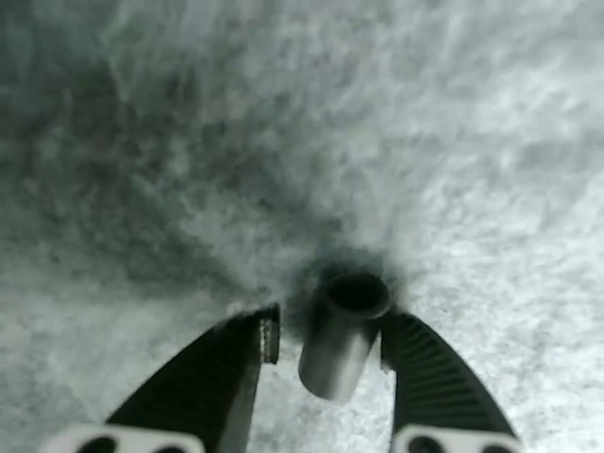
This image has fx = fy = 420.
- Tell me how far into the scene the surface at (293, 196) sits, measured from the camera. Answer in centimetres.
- 10.9 centimeters
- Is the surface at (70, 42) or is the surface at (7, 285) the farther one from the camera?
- The surface at (7, 285)
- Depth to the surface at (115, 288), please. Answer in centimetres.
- 12.4 centimeters
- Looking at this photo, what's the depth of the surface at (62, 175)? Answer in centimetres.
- 10.5 centimeters
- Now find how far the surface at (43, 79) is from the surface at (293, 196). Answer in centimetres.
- 6.1 centimeters
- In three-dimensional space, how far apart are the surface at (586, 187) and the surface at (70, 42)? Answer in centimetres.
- 12.4 centimeters
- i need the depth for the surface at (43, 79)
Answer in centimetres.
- 9.3 centimeters
